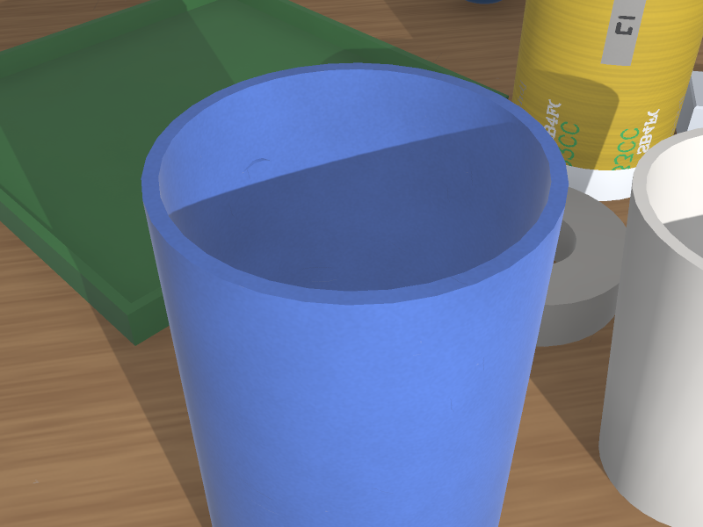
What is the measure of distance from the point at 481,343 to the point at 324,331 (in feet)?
0.091

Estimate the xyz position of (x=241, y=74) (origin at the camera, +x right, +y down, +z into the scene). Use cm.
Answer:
(-5.5, -9.5, 40.6)

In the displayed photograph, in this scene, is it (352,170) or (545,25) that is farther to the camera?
(545,25)

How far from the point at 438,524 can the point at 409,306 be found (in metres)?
0.065

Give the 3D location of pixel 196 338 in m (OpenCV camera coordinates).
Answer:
(-0.027, 0.013, 0.140)

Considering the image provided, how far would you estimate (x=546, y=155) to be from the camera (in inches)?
5.84

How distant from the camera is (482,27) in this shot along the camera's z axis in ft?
1.485

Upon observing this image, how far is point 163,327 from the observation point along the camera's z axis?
27.4cm

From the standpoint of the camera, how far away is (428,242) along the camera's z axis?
0.199 m

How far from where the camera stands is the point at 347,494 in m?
0.150

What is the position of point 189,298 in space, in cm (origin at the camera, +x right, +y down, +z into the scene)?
(-2.7, 0.6, 13.4)

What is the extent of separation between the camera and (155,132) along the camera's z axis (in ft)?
1.196

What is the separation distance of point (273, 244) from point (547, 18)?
0.520ft

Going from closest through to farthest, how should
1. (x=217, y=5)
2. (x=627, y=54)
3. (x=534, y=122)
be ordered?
(x=534, y=122) → (x=627, y=54) → (x=217, y=5)

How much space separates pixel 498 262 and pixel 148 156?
2.65 inches

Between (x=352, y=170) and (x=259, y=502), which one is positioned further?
(x=352, y=170)

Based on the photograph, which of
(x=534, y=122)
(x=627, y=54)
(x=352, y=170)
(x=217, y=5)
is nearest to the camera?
(x=534, y=122)

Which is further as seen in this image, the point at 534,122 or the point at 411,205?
the point at 411,205

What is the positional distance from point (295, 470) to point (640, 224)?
0.294ft

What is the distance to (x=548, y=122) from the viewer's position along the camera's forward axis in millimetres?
316

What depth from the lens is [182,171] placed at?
0.160 metres

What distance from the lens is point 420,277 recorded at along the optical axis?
207 millimetres
